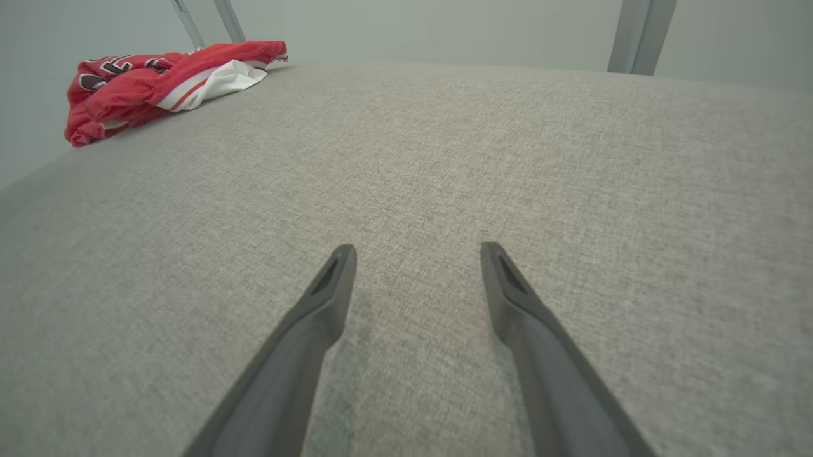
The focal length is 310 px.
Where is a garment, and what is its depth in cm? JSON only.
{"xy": [128, 89], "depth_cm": 30.2}
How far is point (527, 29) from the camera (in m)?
0.54
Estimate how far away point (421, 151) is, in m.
0.18
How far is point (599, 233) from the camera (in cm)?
11.9
